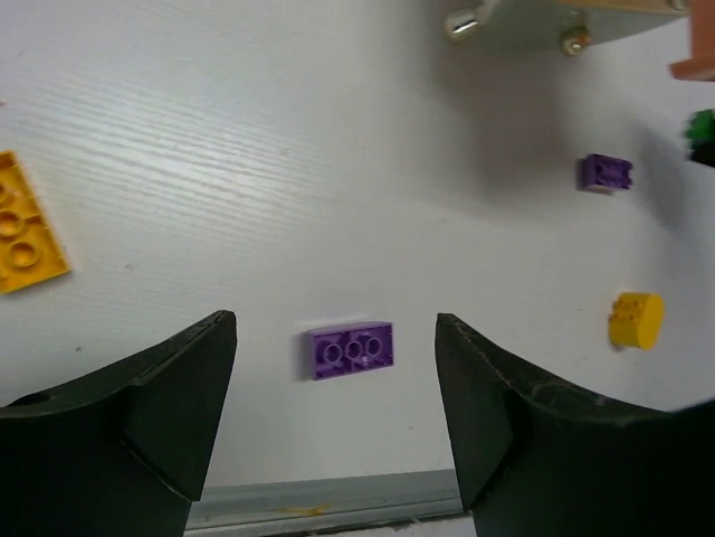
In order to be centred horizontally, the orange lego at (30, 254) would have to be shifted to the right.
With the purple lego at (349, 349) as the reference, the orange lego at (30, 254) lies to the left in the picture.
In this shot, the vertical image direction of the purple lego at (349, 349) with respect to the orange lego at (30, 254) is down.
